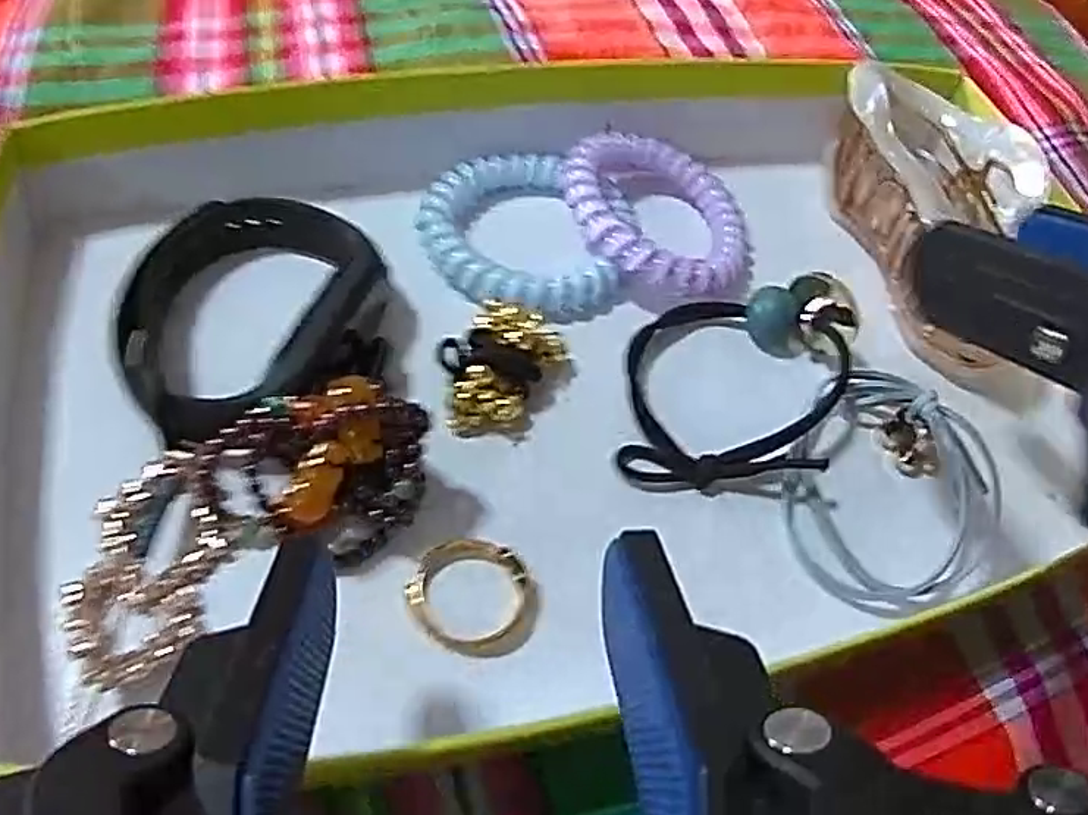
(1) To get to the black wristband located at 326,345 in this view, which way must the yellow-rimmed white tray located at 33,432 slide, left or right?
Solution: right
(2) Robot gripper fingers open to 1 inch: is the black wristband narrow enough to fit between them? Yes or no?
Solution: No
